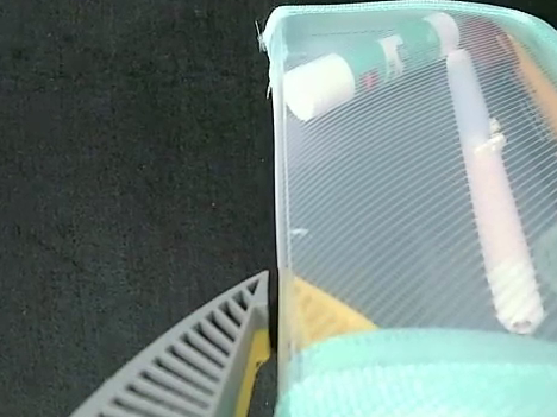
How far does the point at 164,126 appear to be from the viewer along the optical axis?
27.4cm

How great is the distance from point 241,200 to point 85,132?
86 mm

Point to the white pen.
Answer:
(494,204)

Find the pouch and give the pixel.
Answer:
[400, 223]

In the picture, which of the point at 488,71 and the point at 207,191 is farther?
the point at 207,191

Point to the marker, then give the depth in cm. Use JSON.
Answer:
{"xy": [355, 73], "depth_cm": 24.1}

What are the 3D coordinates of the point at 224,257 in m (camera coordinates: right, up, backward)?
(-0.028, -0.025, -0.279)

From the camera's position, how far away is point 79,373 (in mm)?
297

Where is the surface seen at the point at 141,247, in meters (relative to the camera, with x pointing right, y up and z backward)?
(-0.071, -0.020, -0.284)

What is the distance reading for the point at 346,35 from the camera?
0.802 feet

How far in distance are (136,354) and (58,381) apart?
1.83 inches

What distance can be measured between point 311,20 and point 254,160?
0.072 metres

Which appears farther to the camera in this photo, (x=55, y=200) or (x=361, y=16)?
(x=55, y=200)

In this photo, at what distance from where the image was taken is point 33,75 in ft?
0.915

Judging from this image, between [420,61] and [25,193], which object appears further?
[25,193]

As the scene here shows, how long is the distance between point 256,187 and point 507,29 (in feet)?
0.448

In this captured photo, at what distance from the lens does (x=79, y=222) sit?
0.938 ft

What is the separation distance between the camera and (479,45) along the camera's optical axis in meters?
0.236

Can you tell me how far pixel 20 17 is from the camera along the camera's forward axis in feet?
0.906

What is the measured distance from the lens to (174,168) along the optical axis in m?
0.276
